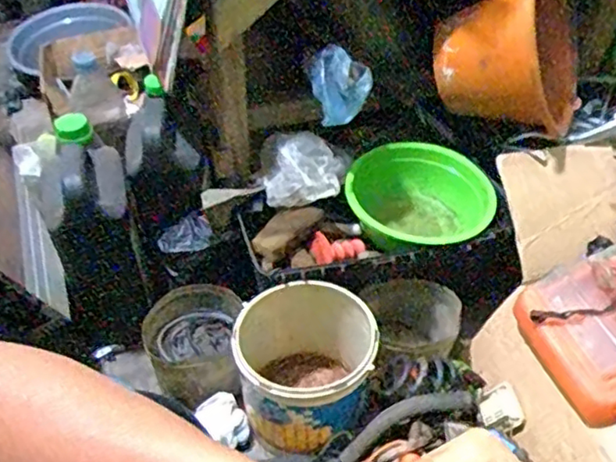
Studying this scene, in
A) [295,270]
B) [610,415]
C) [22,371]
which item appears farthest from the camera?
[295,270]

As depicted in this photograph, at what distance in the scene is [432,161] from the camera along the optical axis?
1.02 m

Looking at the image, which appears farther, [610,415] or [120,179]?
[120,179]

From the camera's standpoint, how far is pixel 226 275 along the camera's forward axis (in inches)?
37.13

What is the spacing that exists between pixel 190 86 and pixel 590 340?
63.9cm

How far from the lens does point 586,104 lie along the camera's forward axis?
3.413 ft

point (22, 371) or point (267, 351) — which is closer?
point (22, 371)

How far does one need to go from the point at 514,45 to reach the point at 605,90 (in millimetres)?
280

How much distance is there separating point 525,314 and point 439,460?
23.09 inches

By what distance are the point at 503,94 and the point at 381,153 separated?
8.22 inches

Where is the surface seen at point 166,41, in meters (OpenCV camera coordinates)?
(-0.191, -0.256, 0.834)

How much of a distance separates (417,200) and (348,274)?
0.729 ft

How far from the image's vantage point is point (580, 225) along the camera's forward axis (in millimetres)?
903

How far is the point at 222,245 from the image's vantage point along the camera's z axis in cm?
93.7

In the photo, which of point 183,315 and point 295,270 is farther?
point 183,315

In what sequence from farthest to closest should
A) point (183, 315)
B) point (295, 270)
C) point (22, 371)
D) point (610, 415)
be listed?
point (183, 315) > point (295, 270) > point (610, 415) > point (22, 371)

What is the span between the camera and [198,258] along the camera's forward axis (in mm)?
927

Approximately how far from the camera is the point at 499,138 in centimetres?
99.5

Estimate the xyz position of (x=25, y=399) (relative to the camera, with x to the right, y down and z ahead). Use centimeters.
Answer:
(-14.1, 8.4, 30.9)

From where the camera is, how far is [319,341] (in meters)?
0.93

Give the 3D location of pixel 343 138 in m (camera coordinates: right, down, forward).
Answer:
(0.058, -0.150, 0.996)

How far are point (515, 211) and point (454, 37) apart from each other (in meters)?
0.27

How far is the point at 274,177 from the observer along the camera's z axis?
0.94 meters
